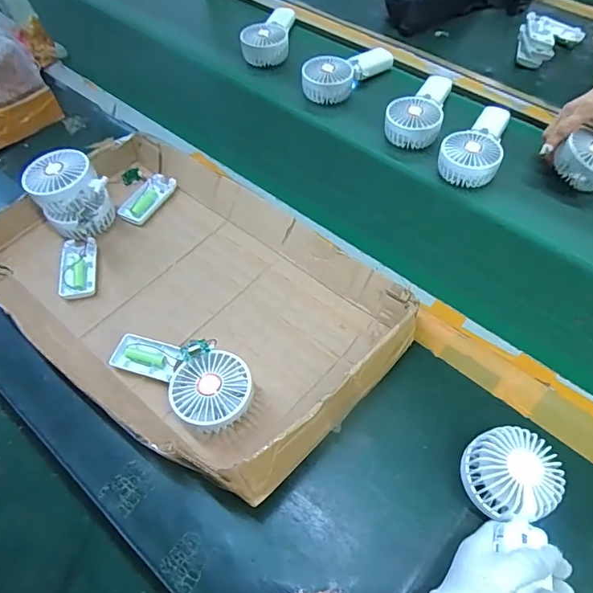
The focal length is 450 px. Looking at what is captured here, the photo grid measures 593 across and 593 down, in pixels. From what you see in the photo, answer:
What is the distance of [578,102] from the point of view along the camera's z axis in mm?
663

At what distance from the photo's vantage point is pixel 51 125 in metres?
0.844

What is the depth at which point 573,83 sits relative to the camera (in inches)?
33.12

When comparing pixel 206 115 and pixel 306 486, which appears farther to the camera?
pixel 206 115

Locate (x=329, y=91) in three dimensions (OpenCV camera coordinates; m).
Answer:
(0.059, -0.351, 0.836)

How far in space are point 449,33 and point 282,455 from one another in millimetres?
917

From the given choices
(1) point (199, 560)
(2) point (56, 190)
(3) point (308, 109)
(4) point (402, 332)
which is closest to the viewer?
(1) point (199, 560)

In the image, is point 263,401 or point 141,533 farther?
point 263,401

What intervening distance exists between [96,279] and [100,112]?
0.386 m

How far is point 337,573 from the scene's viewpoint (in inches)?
15.55

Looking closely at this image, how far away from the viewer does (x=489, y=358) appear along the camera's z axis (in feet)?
1.685

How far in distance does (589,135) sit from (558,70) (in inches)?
10.95

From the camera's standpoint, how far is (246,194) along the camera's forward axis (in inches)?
26.14

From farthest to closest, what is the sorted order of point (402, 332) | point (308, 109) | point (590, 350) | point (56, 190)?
point (308, 109)
point (56, 190)
point (590, 350)
point (402, 332)

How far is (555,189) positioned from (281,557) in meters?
0.637

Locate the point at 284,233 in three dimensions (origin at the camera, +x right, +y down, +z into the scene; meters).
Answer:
(-0.016, -0.081, 0.628)

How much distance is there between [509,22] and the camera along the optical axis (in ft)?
3.190

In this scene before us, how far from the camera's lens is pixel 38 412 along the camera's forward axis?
52.0 centimetres

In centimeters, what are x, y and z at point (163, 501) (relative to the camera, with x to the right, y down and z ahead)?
(-13.9, 21.6, 44.8)

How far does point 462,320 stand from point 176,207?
1.454 feet

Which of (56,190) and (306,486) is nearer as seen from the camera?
(306,486)

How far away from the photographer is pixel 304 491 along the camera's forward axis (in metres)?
0.443

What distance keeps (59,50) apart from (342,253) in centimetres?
77.1
